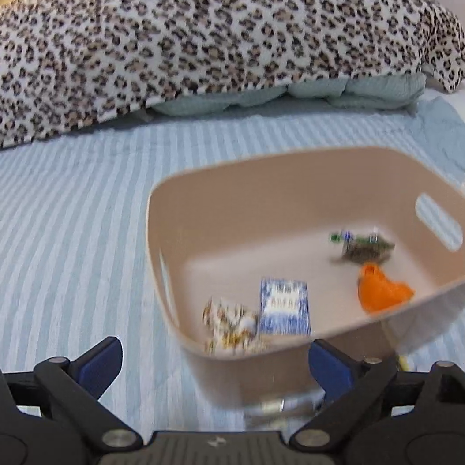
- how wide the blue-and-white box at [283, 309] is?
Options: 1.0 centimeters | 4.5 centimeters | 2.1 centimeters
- 4.5 centimeters
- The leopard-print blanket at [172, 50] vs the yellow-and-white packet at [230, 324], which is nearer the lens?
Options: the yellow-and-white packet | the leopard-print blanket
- the yellow-and-white packet
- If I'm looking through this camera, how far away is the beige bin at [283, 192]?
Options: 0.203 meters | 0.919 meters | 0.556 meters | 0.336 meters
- 0.336 meters
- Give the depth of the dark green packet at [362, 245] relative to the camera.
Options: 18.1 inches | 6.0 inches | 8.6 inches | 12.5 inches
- 12.5 inches
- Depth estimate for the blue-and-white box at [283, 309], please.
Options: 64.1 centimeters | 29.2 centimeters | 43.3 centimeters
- 29.2 centimeters
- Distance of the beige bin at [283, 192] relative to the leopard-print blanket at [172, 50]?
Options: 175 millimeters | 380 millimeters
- 380 millimeters
